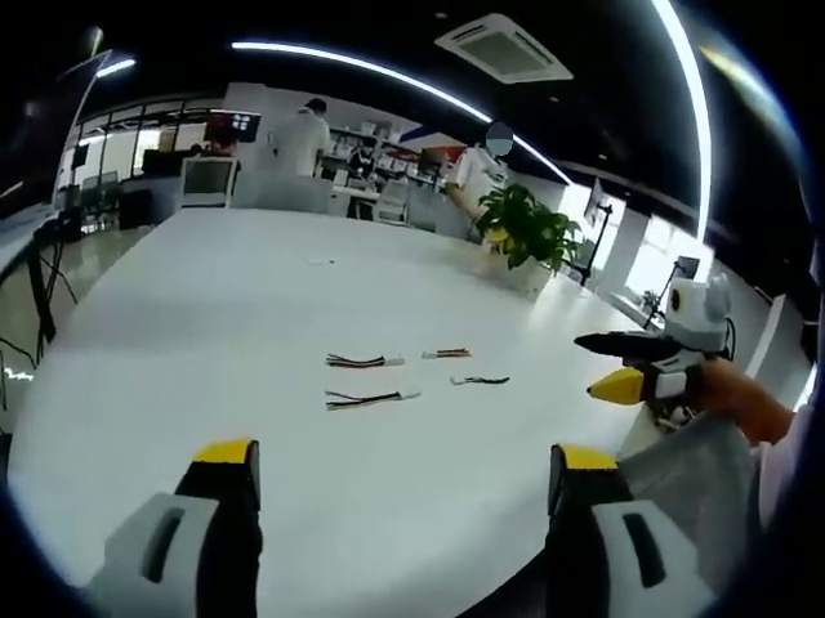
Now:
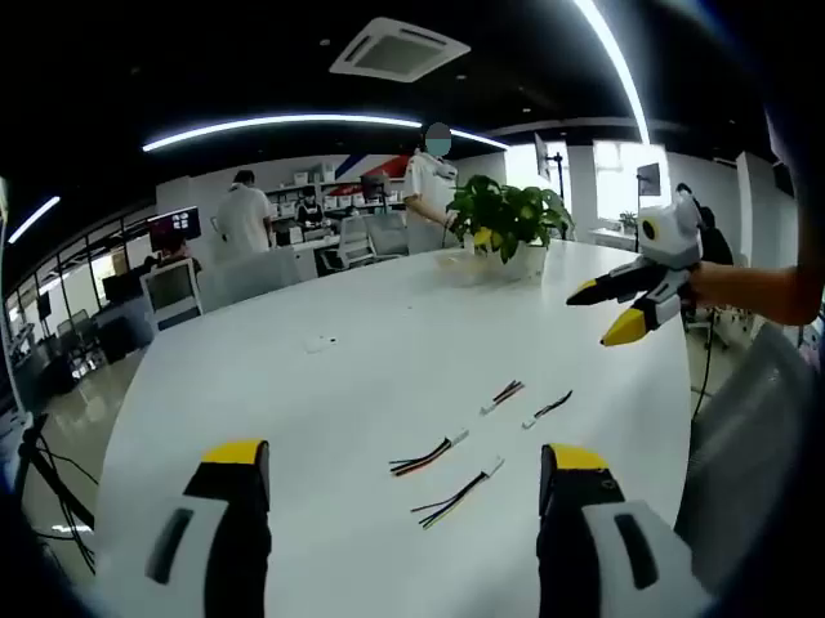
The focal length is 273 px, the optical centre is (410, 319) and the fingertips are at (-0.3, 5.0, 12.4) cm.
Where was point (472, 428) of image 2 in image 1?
[408, 360]
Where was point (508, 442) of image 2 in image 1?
[431, 384]
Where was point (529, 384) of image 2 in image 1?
[475, 356]
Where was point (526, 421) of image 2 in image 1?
[456, 379]
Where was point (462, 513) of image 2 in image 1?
[365, 412]
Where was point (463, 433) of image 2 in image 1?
[398, 359]
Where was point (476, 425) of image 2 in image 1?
[412, 360]
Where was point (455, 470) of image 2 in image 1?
[376, 381]
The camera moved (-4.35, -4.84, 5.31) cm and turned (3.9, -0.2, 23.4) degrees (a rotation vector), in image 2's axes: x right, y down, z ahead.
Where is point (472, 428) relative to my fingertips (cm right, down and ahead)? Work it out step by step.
Match in image 1: (408, 360)
Lens distortion: too large to triangulate
Estimated depth ≈ 27.7 cm
Right of the camera ≈ 6.7 cm
Down from the camera ≈ 12.0 cm
Offset = (right, down, depth) - fingertips = (6.7, 12.0, 27.7) - (-0.3, 5.0, 12.4) = (7.0, 7.0, 15.3) cm
Between the fingers? no
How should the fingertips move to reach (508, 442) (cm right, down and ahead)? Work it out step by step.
Match in image 1: (431, 384)
Lens distortion: too large to triangulate
Estimated depth ≈ 24.9 cm
Right of the camera ≈ 10.1 cm
Down from the camera ≈ 12.7 cm
Offset = (right, down, depth) - fingertips = (10.1, 12.7, 24.9) - (-0.3, 5.0, 12.4) = (10.4, 7.7, 12.5) cm
Between the fingers? no
